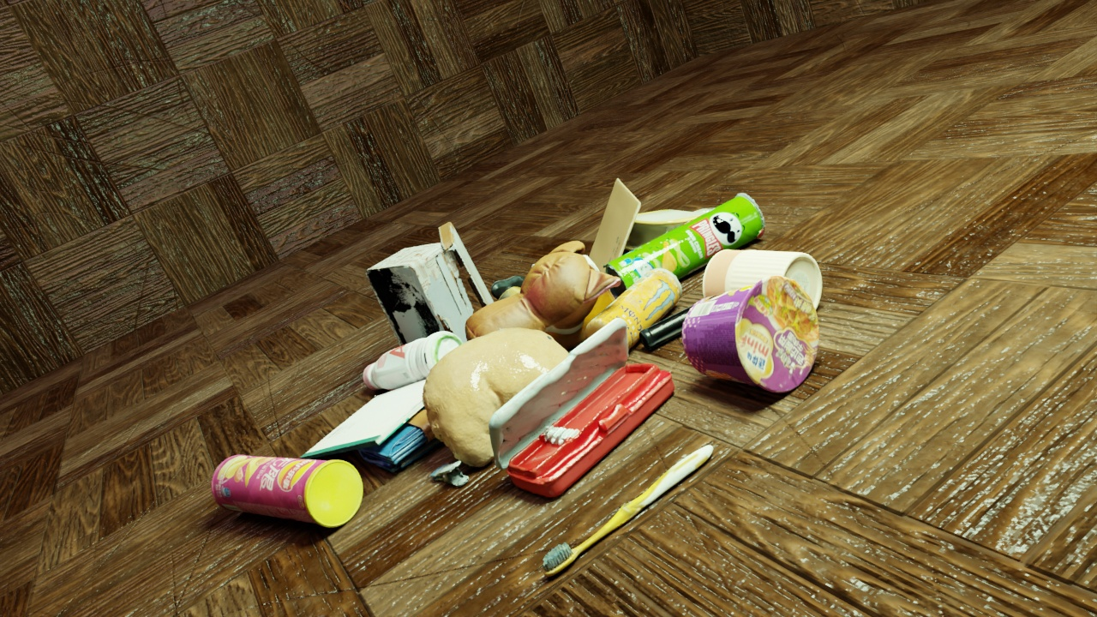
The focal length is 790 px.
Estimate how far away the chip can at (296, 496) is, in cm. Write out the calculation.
Edges: (211, 487), (363, 495)
Real span across the line of sight ≈ 17.6 cm
Apparent span = √((363 - 211)² + (495 - 487)²) = 152 px
Distance = focal length · real span / apparent span = 790 · 17.6 / 152 = 91.5 cm
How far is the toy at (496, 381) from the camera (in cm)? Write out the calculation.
Edges: (544, 332), (454, 457)
Real span across the line of sight ≈ 17.4 cm
Apparent span = √((544 - 454)² + (457 - 332)²) = 154 px
Distance = focal length · real span / apparent span = 790 · 17.4 / 154 = 89.3 cm
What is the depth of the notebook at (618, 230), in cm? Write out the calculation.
Edges: (630, 190), (601, 270)
Real span across the line of sight ≈ 13.6 cm
Apparent span = √((630 - 601)² + (270 - 190)²) = 85 px
Distance = focal length · real span / apparent span = 790 · 13.6 / 85 = 126.4 cm
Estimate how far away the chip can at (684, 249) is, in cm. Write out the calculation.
Edges: (612, 291), (762, 212)
Real span across the line of sight ≈ 24.2 cm
Apparent span = √((762 - 612)² + (291 - 212)²) = 170 px
Distance = focal length · real span / apparent span = 790 · 24.2 / 170 = 112.5 cm
